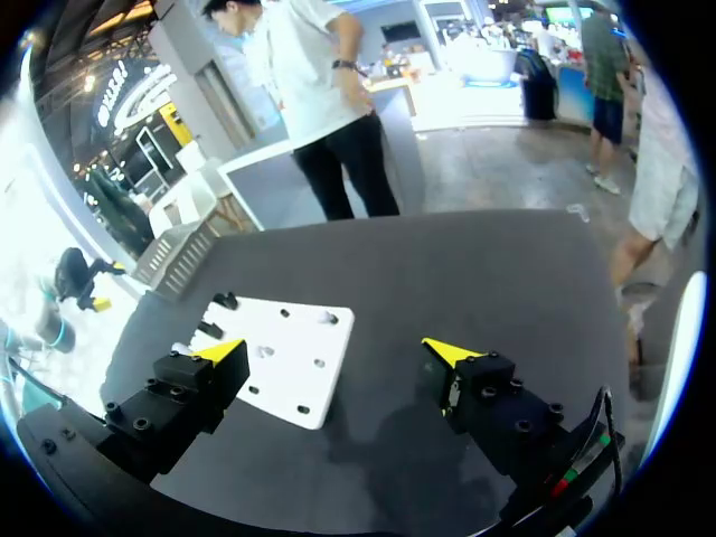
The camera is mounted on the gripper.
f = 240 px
Need depth of point column 329, row 367 from the camera. A rough figure will do.
approximately 0.26 meters

distance from camera to the board seen at column 293, row 363? A rough figure will do.
approximately 0.28 meters

What depth does the camera see point column 496, row 126 at? A rough figure will do.
approximately 1.88 meters

how far is point column 199, row 219 from point column 243, row 92 in real life
A rough figure will do.
approximately 2.82 meters

From the camera's viewpoint, is point column 199, row 219 closer in than point column 269, row 119? Write 1 for yes and 0 for no.
1

